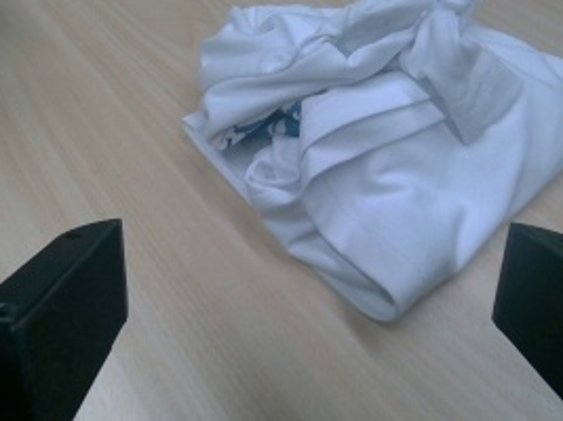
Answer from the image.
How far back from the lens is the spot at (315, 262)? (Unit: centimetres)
17.3 cm

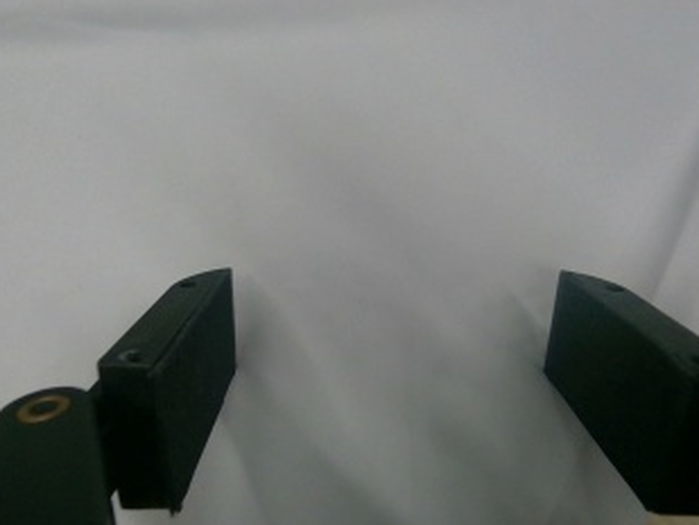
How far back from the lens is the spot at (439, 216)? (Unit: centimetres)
14.5 cm

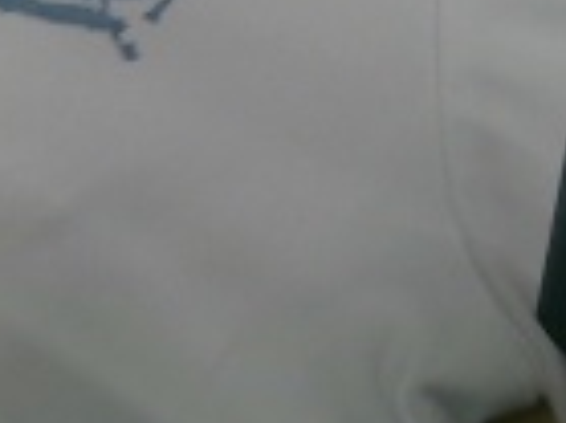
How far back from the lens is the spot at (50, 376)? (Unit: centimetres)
11.4 cm

